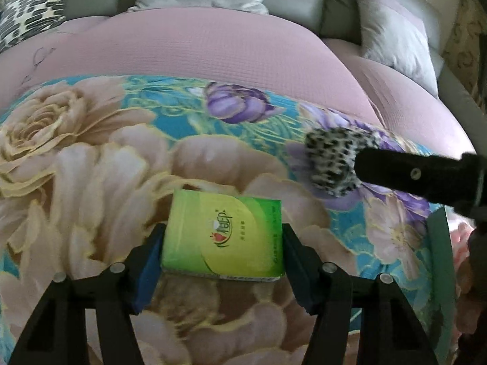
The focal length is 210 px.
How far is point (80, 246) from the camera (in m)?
0.10
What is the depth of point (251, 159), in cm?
16.2
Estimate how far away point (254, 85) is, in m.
0.24
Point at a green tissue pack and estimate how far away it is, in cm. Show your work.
Location: (222, 236)
Edge pixels: (165, 229), (281, 243)
Apparent span = √((281 - 165)² + (243 - 229)²) = 117 px
Physical span ≈ 6.1 cm
Depth = focal length · physical span / apparent span = 210 · 6.1 / 117 = 10.9 cm
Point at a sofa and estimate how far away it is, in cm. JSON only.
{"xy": [222, 53], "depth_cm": 27.4}
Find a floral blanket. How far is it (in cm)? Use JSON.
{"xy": [93, 178], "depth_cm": 13.1}
